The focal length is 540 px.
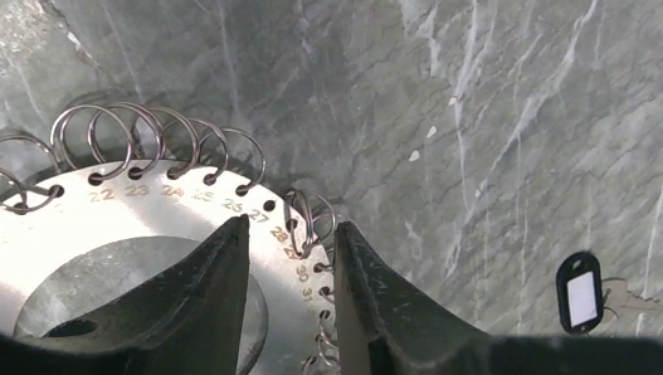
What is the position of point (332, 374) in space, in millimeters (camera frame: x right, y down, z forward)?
(0, 80, 238)

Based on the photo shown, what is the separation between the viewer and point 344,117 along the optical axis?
0.610ft

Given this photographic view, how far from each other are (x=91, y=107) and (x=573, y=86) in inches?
6.88

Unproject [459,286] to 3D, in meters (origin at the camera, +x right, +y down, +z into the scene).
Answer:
(0.055, 0.043, 0.240)

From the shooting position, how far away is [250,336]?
0.704 ft

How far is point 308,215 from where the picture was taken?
0.196 meters

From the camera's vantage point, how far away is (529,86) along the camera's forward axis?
0.675 ft

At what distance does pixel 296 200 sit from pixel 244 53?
0.056m

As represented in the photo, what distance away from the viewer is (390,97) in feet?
0.619

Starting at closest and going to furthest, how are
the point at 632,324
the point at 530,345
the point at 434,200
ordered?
the point at 530,345 < the point at 434,200 < the point at 632,324

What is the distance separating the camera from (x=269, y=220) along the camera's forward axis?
0.618 ft

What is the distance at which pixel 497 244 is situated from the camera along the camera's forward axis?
0.236 meters

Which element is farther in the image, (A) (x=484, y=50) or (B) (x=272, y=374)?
(B) (x=272, y=374)

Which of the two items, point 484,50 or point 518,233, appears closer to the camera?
point 484,50

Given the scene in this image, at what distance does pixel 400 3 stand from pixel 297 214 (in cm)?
7.9

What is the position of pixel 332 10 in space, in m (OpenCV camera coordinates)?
(0.000, -0.056, 0.169)

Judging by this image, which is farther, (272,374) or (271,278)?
(272,374)

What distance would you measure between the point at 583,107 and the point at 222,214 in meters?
0.148

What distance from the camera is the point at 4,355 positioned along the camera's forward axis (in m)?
0.037

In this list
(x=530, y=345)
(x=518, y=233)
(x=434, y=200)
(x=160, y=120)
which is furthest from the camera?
(x=518, y=233)

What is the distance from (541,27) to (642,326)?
191 mm

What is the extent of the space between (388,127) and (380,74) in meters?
0.020

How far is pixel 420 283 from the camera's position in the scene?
232 millimetres
